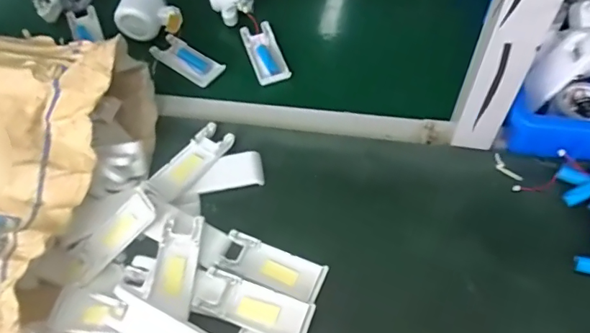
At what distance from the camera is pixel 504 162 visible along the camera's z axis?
19.63 inches

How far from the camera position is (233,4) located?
2.123 ft

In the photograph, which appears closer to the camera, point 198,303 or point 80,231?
point 198,303

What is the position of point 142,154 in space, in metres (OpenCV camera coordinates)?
(-0.170, -0.013, 0.526)

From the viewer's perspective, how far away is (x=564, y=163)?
48.3 centimetres

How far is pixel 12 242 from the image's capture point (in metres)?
0.455

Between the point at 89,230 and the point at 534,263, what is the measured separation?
44.3cm

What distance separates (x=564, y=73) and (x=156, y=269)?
44.4 centimetres

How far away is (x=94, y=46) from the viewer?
19.17 inches

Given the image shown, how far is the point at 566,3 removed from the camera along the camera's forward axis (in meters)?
0.552

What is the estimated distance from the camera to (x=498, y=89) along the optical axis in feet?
1.410

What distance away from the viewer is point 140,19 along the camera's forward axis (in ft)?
2.099

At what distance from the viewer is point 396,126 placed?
0.543m

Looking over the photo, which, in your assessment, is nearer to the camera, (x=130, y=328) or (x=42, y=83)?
(x=130, y=328)

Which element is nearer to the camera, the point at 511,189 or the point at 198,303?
the point at 198,303

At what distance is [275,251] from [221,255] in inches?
2.09

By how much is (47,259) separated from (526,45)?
488 mm

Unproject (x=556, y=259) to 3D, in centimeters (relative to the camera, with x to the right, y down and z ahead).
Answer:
(24.8, 8.8, 44.9)

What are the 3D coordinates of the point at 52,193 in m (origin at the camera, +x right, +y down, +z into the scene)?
(-0.245, 0.027, 0.479)

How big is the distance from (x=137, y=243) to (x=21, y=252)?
10.4 centimetres

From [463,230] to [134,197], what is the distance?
1.107 feet
